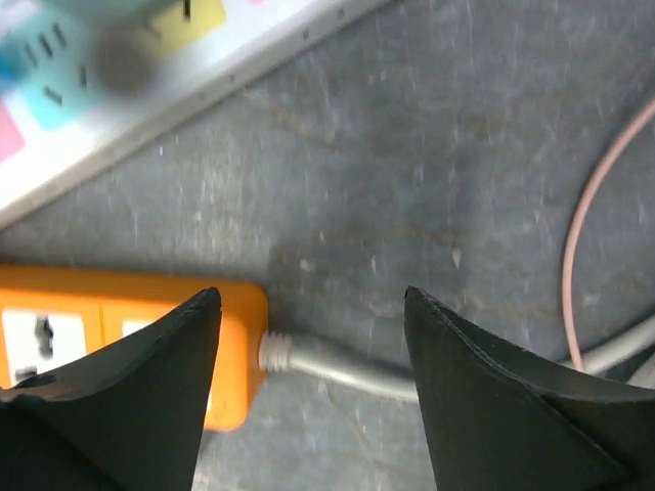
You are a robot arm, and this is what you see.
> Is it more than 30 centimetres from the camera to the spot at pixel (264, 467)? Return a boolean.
False
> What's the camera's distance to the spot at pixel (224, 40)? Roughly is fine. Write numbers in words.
Fourteen centimetres
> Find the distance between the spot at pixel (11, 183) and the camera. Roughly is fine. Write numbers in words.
Fifteen centimetres
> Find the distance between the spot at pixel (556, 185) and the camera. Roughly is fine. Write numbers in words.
Sixteen centimetres
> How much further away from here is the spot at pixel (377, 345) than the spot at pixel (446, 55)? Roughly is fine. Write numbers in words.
Three centimetres
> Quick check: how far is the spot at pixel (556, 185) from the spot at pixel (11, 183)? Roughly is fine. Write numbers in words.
Twenty centimetres
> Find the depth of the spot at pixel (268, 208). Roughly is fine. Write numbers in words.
Eighteen centimetres
